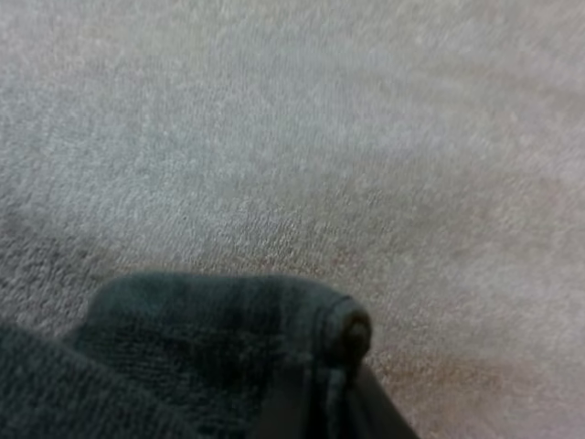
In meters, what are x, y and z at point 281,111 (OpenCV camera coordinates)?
(-0.011, -0.069, 0.328)

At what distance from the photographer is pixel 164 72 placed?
32.9 cm

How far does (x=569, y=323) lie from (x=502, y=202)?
0.08m

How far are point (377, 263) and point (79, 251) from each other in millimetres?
160

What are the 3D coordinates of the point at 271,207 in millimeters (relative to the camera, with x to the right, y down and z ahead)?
(-16, -12, 312)

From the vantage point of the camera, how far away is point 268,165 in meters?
0.32

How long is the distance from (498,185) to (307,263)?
122mm

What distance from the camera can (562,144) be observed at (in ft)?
1.11

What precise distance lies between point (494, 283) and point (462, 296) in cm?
2.0

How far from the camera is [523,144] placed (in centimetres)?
33.6

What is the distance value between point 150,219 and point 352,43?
0.16 metres

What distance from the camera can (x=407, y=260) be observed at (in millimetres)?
310

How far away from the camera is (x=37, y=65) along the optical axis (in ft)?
1.06

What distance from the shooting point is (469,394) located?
29.4 centimetres

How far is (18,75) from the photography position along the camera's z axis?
32.1cm

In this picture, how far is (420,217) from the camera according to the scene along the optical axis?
0.32 meters

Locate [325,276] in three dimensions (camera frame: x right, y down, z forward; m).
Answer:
(0.014, 0.027, 0.304)

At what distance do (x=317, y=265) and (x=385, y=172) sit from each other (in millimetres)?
69
